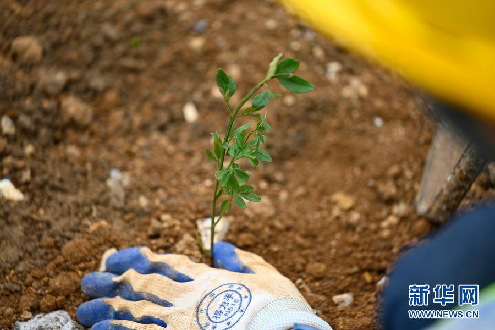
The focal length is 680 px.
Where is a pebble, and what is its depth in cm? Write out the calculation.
Position in the image: (117, 186)
Edges: (117, 169), (117, 205)
Span in pixels = 205 - 169 = 36 px
Physical span: about 4.6 cm
Distance = focal length * physical span / span in pixels = 680 * 4.6 / 36 = 86.9 cm
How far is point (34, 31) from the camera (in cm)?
93.8
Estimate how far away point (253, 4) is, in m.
1.063
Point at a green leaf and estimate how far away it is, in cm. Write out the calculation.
Position in the image: (296, 84)
Edges: (276, 78), (314, 88)
Span in pixels = sqrt((314 - 276)^2 + (88 - 78)^2) = 39 px
Physical span: about 3.2 cm
Distance = focal length * physical span / span in pixels = 680 * 3.2 / 39 = 55.8 cm
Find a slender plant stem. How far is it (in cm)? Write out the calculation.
Position in the image: (223, 158)
Edges: (211, 262), (257, 83)
Span in pixels = sqrt((257 - 211)^2 + (262 - 83)^2) = 185 px
Physical span: about 15.7 cm
Distance = focal length * physical span / span in pixels = 680 * 15.7 / 185 = 57.7 cm
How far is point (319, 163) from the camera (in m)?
0.917
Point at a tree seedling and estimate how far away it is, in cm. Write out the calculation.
Position in the image: (246, 139)
Edges: (201, 250), (279, 54)
Span in pixels = sqrt((279 - 201)^2 + (250 - 54)^2) = 211 px
Physical span: about 18.6 cm
Distance = focal length * physical span / span in pixels = 680 * 18.6 / 211 = 59.9 cm
